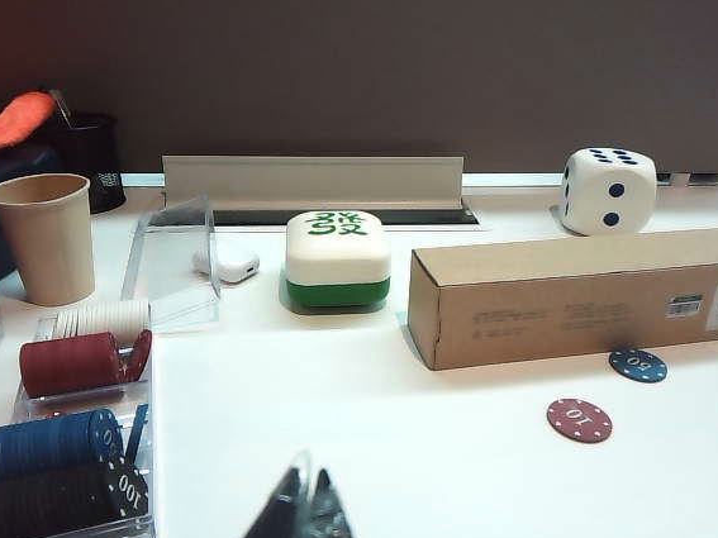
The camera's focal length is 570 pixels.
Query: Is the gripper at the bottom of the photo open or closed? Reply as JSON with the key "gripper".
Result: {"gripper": "closed"}
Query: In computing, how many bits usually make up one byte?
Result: One byte is usually made up of eight bits.
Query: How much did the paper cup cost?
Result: Can't tell from the photo
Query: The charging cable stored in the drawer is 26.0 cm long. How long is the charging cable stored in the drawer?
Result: The charging cable is 26.0 cm long.
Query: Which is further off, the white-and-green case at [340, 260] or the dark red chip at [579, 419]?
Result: white-and-green case
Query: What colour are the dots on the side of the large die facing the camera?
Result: Dark blue
